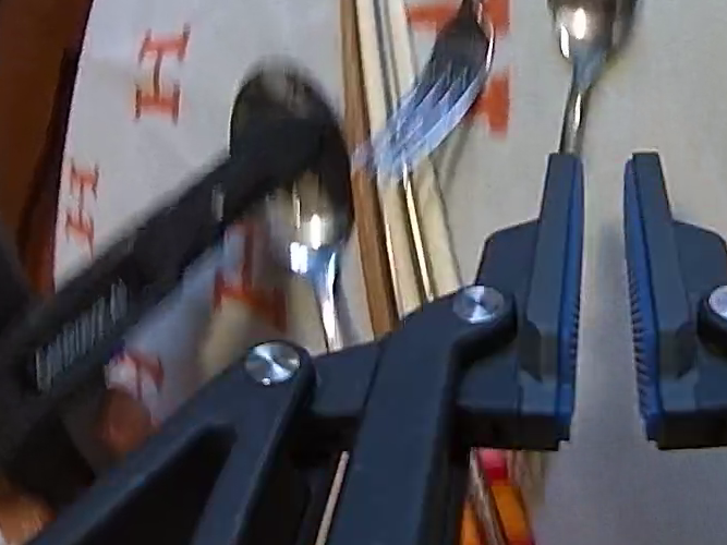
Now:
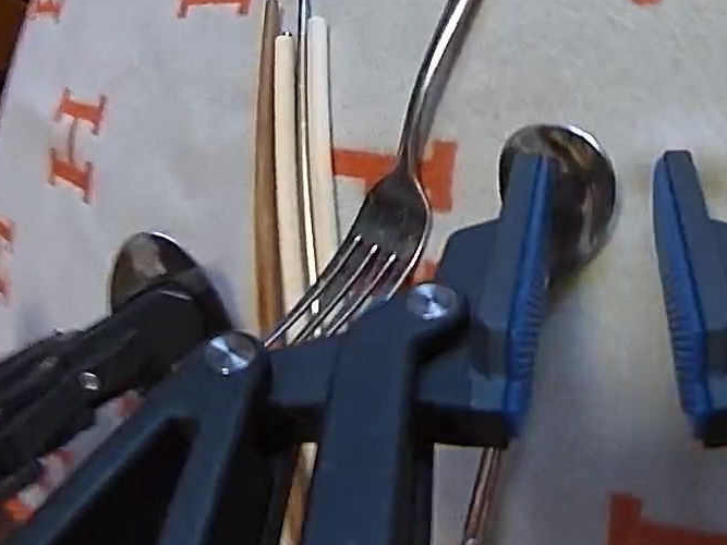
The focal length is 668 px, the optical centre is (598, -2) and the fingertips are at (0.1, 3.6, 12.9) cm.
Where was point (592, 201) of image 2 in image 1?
out of view
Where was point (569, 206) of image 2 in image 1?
out of view
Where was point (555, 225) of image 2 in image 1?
[591, 6]
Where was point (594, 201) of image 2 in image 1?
out of view
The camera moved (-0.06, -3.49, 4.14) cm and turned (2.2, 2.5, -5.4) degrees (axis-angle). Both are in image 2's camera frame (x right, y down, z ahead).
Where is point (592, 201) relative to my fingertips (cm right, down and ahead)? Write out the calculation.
In image 1: out of view, so can't triangulate
Depth ≈ 12.3 cm
Right of the camera ≈ -0.1 cm
Down from the camera ≈ 3.9 cm
Offset = (right, down, depth) - fingertips = (-0.1, 3.9, 12.3) - (0.1, 3.6, 12.9) = (-0.2, 0.3, -0.6) cm
Between the fingers? yes
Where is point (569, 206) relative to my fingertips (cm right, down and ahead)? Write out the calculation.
In image 1: out of view, so can't triangulate
Depth ≈ 12.0 cm
Right of the camera ≈ -0.5 cm
Down from the camera ≈ 3.9 cm
Offset = (right, down, depth) - fingertips = (-0.5, 3.9, 12.0) - (0.1, 3.6, 12.9) = (-0.6, 0.3, -0.9) cm
Between the fingers? yes
